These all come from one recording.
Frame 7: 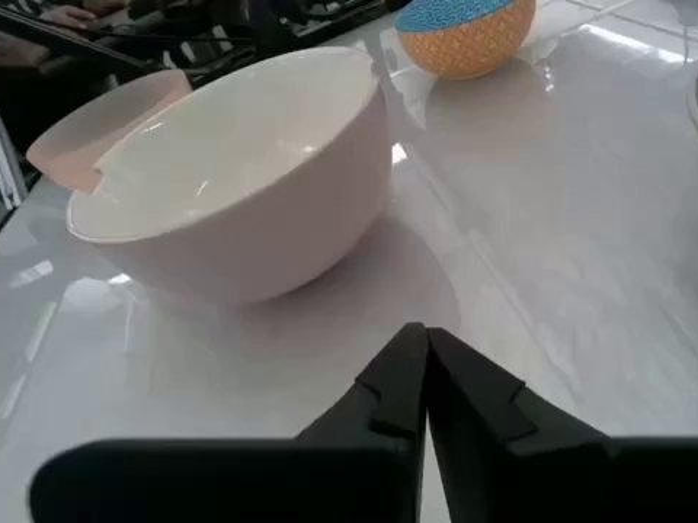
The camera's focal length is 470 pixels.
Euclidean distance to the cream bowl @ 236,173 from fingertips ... 0.27 m
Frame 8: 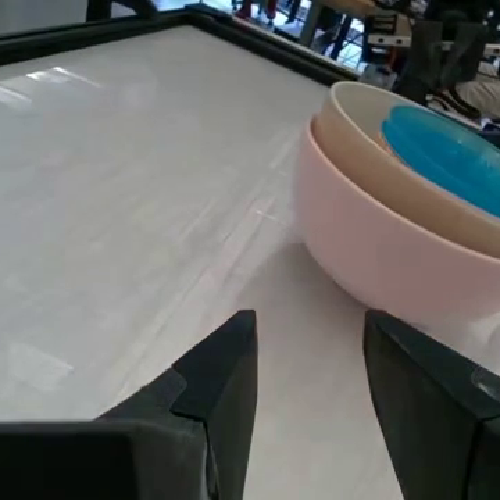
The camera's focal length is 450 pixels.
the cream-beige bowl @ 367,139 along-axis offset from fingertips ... 0.14 m
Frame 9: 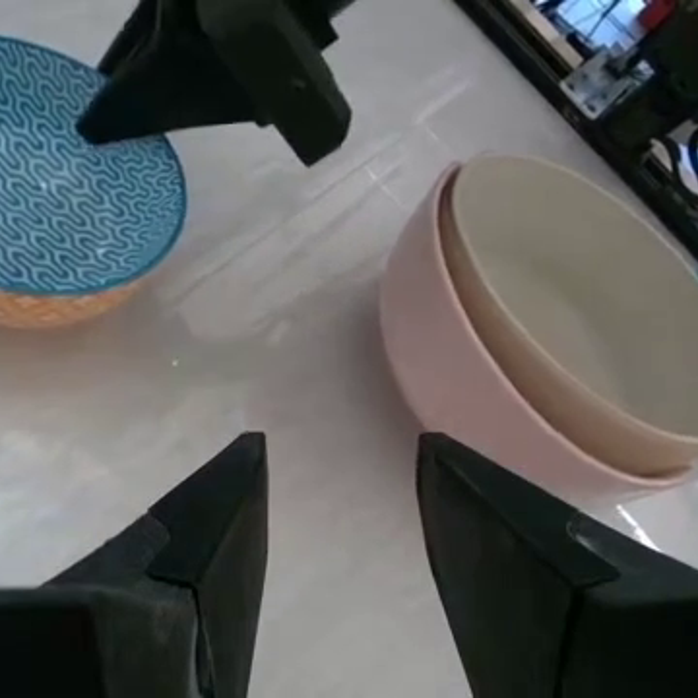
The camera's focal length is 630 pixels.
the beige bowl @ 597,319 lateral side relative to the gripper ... right
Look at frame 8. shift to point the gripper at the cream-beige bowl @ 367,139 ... right by 0.04 m; up by 0.03 m
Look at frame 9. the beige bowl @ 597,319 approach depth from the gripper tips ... 0.25 m
